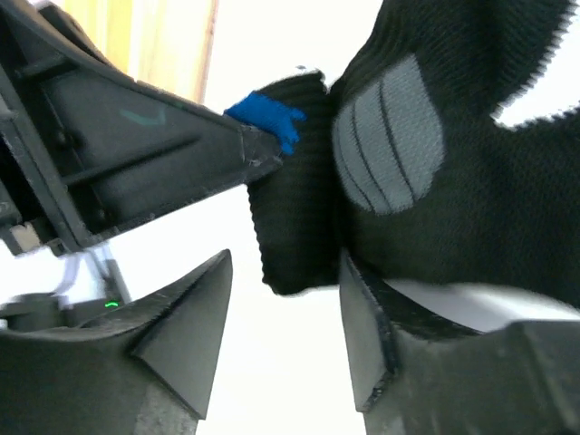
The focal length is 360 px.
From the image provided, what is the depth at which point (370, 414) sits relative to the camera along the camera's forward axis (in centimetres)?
8.6

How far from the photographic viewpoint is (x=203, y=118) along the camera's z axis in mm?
134

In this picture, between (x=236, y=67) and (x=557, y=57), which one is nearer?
(x=557, y=57)

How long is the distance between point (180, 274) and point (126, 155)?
0.213m

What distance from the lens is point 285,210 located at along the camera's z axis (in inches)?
5.56

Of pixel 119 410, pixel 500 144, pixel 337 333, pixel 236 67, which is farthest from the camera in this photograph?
pixel 236 67

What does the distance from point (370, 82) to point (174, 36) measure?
0.603 feet

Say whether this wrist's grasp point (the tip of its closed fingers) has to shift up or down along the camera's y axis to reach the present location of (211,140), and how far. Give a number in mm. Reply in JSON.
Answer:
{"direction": "up", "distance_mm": 47}

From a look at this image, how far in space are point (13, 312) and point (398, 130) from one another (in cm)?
49.4

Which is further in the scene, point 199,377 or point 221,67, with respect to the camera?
point 221,67

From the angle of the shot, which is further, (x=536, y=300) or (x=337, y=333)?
(x=337, y=333)

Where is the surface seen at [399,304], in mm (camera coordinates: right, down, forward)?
(26, 22, 89)

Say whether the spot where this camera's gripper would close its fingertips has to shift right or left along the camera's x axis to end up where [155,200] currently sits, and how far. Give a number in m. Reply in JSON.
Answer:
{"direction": "left", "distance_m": 0.050}

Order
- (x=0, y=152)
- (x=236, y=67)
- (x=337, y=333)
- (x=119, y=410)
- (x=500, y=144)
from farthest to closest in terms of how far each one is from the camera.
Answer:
(x=236, y=67)
(x=337, y=333)
(x=0, y=152)
(x=500, y=144)
(x=119, y=410)

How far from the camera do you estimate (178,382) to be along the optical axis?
0.086 meters

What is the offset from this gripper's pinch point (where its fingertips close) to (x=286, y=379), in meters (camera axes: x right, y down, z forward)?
(-0.001, 0.075, 0.053)

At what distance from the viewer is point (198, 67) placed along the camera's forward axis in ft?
0.849

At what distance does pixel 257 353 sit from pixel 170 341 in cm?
15.9

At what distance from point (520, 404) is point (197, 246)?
0.913 ft

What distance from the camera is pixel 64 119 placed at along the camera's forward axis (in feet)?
0.420

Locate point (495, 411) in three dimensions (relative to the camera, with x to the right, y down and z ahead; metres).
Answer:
(0.021, 0.021, 0.038)

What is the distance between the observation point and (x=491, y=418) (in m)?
0.038

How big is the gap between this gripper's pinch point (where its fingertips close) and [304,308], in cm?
4.8

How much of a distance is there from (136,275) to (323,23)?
1.323 feet

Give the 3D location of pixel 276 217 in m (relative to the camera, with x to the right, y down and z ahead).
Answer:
(-0.008, 0.001, 0.144)

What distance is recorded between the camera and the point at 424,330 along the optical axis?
7.0 cm

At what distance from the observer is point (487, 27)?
0.084 meters
